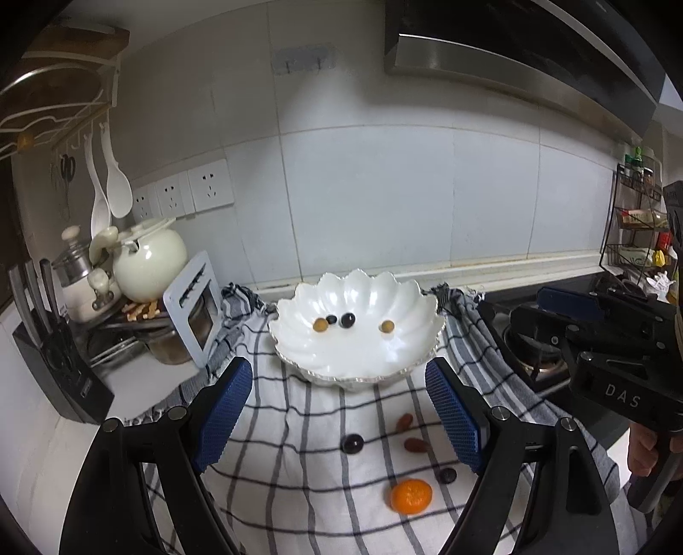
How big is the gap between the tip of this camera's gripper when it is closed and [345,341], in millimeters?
334

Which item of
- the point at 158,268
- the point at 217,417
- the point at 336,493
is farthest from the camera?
the point at 158,268

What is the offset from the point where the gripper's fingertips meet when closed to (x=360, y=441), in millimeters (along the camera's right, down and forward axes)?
(28, 150, 151)

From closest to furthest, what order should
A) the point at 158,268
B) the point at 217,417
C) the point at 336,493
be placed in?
1. the point at 217,417
2. the point at 336,493
3. the point at 158,268

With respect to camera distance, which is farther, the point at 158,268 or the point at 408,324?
the point at 408,324

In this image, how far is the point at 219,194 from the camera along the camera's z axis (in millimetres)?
448

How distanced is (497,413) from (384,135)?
1.574 ft

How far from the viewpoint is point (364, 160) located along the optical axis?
0.444 m

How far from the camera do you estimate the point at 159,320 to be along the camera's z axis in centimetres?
35.5

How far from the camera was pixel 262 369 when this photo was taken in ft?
1.387

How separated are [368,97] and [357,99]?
0.068 feet

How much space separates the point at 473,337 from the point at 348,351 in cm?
21.9

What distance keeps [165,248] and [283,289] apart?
0.870 ft

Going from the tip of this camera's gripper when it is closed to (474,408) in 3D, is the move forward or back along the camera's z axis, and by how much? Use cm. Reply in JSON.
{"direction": "back", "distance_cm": 5.7}

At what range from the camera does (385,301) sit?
520 mm

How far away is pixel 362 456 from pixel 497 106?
26.79 inches

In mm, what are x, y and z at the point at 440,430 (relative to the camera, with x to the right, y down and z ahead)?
(136, 187, 295)

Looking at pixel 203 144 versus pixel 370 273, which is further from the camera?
pixel 370 273

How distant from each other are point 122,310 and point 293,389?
365 mm

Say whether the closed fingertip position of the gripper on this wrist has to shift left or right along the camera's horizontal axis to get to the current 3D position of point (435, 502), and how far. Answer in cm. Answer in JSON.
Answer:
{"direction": "right", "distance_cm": 11.1}

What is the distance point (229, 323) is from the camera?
1.617ft

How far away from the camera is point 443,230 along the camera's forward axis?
1.731 feet

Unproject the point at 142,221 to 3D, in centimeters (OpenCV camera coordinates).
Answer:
(-43.2, -15.0, 44.7)

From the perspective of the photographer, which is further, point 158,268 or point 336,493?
point 158,268

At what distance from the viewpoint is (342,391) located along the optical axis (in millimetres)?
368

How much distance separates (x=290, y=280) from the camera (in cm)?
56.5

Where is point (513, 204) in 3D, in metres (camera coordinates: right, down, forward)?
(0.417, -0.202, 0.499)
